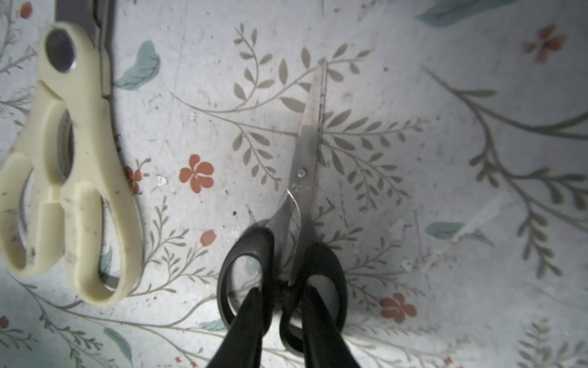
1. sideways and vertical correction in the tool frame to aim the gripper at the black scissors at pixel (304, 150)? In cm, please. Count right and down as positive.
(0.3, -6.0)
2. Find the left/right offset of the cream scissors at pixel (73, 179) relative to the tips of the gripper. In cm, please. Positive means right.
-10.1
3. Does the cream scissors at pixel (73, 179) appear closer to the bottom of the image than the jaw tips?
no
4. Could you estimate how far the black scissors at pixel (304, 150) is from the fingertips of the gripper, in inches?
2.5
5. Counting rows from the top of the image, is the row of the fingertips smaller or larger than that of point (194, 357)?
smaller
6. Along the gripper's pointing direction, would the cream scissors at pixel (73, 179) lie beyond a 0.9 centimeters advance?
yes
